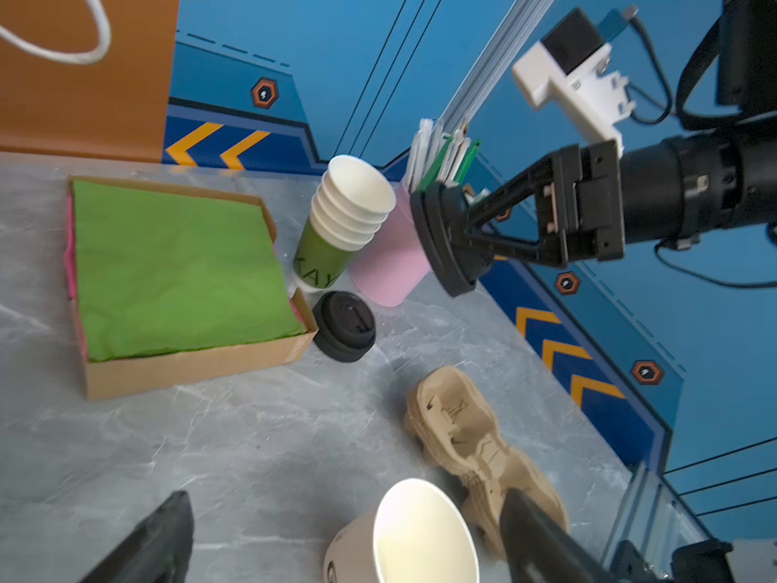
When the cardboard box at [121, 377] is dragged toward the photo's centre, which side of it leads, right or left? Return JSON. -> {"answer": "right"}
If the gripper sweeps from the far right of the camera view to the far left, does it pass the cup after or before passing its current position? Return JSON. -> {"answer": "before"}
